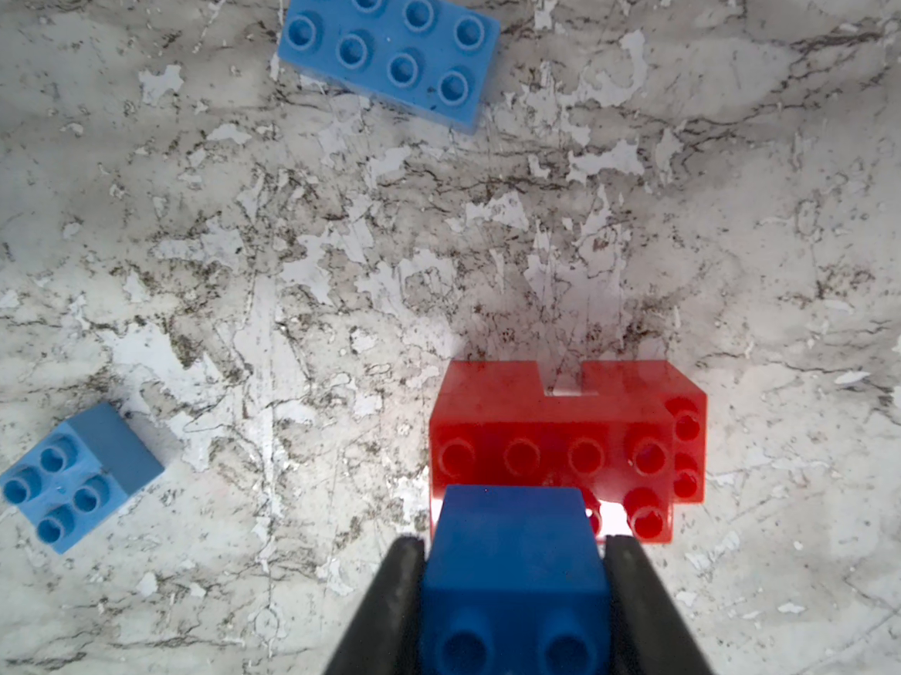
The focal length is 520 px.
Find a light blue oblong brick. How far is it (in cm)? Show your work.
Position in the image: (387, 42)
Opposite edges: (288, 5), (485, 77)
Size in the image = sqrt((485 - 288)**2 + (77 - 5)**2) = 210 px
Real size ~ 6.4 cm
Depth = focal length * real size / size in the image = 520 * 6.4 / 210 = 15.8 cm
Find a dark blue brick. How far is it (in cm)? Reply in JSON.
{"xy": [514, 586], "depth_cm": 7.7}
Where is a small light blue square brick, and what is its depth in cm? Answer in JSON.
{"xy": [79, 476], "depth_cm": 17.2}
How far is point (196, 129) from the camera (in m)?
0.181
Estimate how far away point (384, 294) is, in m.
0.186
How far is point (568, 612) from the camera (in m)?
0.076
